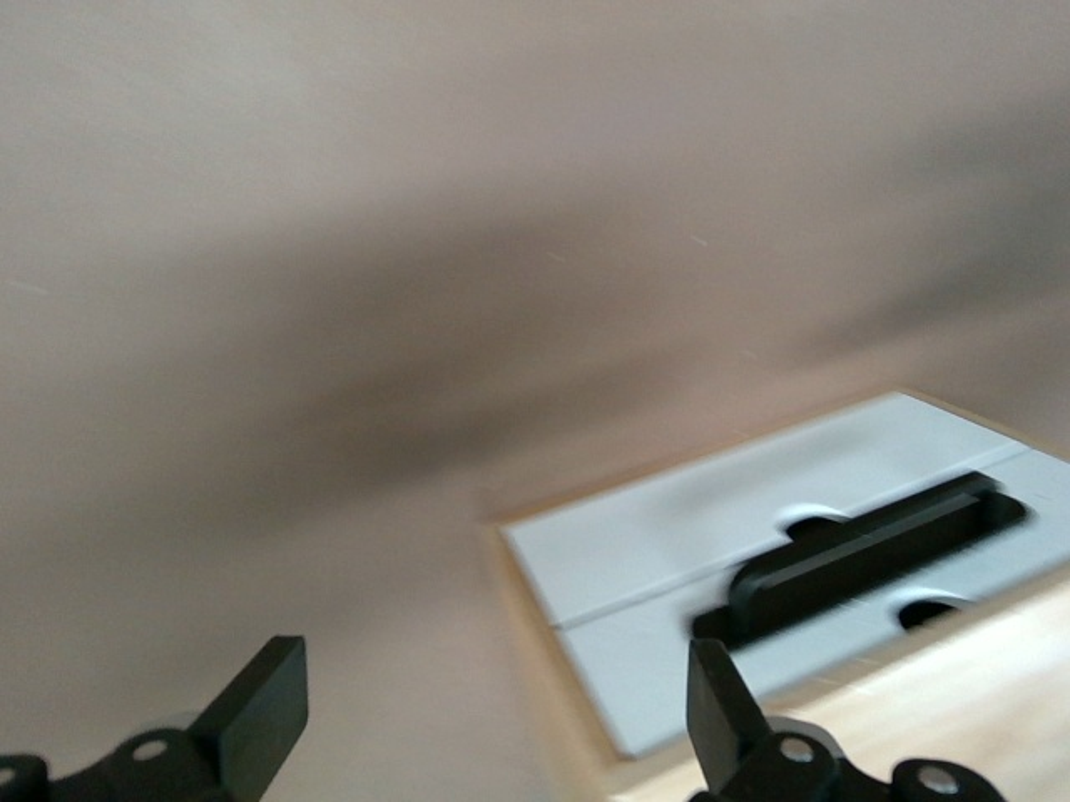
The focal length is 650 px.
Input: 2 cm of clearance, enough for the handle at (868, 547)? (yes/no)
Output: no
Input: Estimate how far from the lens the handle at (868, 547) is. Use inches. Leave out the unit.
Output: 13
